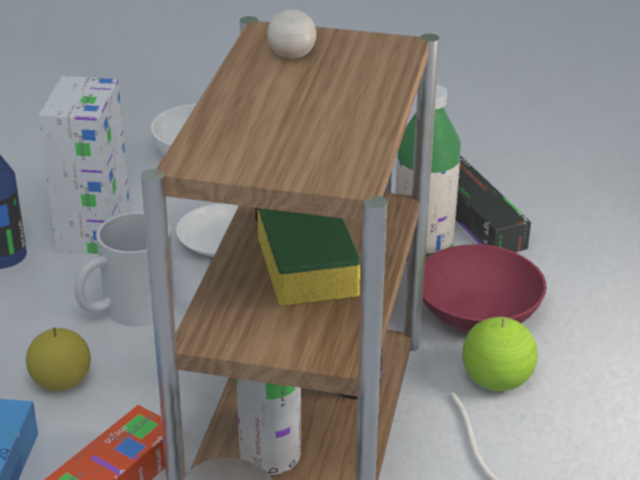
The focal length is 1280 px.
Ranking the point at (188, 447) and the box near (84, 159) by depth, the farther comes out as the box near (84, 159).
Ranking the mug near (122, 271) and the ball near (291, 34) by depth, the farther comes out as the mug.
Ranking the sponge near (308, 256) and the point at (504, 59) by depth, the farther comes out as the point at (504, 59).
